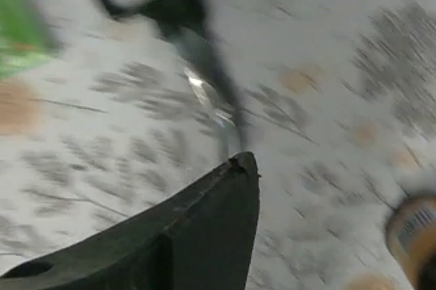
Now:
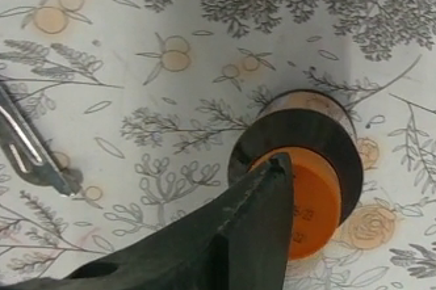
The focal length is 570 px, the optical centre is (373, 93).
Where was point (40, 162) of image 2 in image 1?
hidden
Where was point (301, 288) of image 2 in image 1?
out of view
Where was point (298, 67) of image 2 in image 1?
out of view
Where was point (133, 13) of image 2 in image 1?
[350, 95]
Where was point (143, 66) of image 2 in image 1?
[338, 133]
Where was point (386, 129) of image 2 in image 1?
out of view
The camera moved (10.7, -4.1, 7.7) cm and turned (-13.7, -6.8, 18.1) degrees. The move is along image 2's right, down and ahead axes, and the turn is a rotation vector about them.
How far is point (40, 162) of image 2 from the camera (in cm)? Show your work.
Same point in image 1: hidden, so can't triangulate
Estimated depth ≈ 23.3 cm
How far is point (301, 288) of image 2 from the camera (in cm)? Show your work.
Same point in image 1: out of view, so can't triangulate
Estimated depth ≈ 28.5 cm
